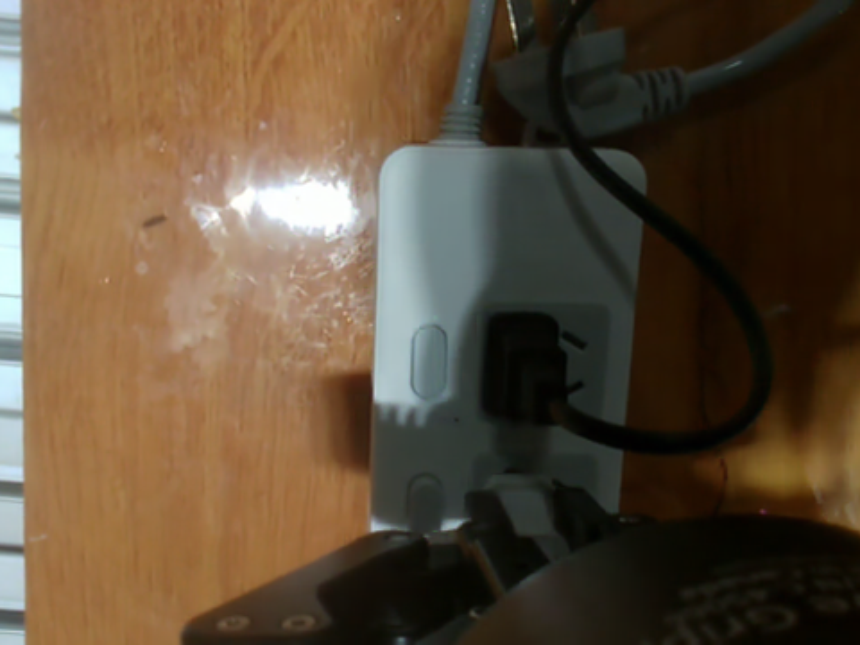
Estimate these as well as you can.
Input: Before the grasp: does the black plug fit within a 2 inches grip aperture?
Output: Yes.
